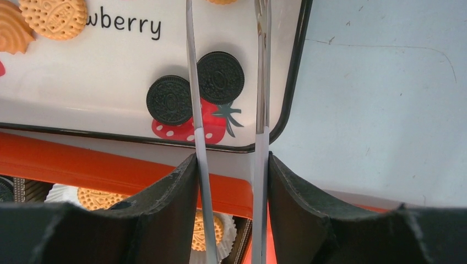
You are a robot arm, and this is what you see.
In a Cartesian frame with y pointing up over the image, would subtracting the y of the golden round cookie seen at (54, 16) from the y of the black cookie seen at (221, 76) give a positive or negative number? negative
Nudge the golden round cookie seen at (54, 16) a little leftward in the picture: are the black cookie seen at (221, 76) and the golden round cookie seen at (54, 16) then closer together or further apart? further apart
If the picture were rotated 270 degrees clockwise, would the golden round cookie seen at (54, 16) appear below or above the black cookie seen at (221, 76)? below
